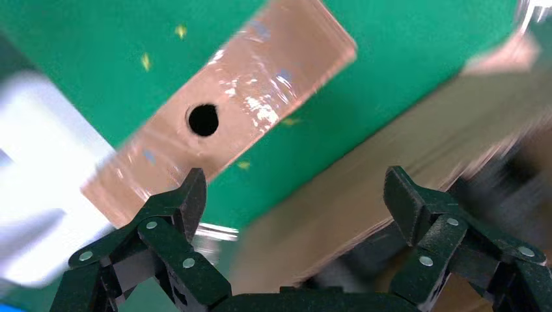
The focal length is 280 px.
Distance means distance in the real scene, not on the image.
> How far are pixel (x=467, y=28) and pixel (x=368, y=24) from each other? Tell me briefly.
The estimated distance from pixel (x=368, y=24) to pixel (x=467, y=28) is 118 millimeters.
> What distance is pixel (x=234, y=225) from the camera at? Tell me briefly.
The camera's distance to pixel (x=234, y=225) comes out to 442 millimeters.
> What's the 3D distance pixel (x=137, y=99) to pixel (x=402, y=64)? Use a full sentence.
A string stretched from pixel (x=137, y=99) to pixel (x=402, y=64) would measure 349 millimeters.
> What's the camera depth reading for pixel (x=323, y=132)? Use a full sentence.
The estimated depth of pixel (x=323, y=132) from the camera is 391 millimeters.
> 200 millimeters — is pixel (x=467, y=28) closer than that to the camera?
no
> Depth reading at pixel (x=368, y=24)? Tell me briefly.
Pixel (x=368, y=24) has a depth from the camera of 346 millimeters.
